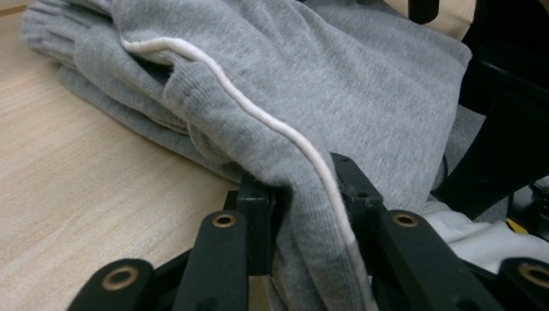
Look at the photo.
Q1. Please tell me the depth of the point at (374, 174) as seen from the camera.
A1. 11.1 cm.

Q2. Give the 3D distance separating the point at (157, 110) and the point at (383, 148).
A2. 9.3 cm.

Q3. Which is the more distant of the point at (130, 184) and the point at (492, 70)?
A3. The point at (492, 70).

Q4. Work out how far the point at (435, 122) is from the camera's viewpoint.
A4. 14.6 cm.

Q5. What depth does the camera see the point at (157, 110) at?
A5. 9.9 cm.

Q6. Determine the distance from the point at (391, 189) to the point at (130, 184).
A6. 10.3 cm.

